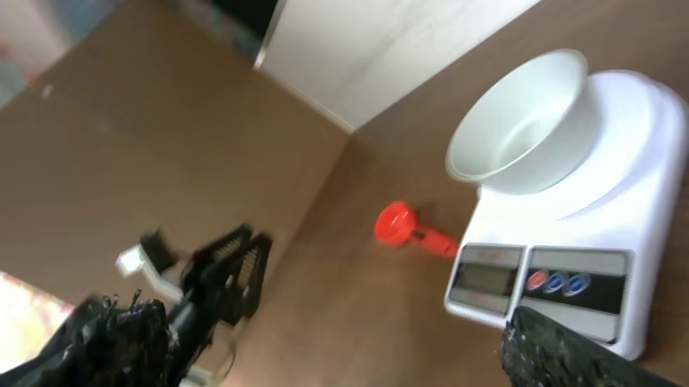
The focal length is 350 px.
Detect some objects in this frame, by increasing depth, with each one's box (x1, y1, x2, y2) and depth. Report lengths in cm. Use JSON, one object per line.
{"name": "white kitchen scale", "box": [445, 71, 687, 359], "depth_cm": 22.9}
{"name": "white bowl", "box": [447, 49, 599, 194], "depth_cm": 31.0}
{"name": "red measuring spoon", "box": [375, 201, 459, 259], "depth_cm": 46.7}

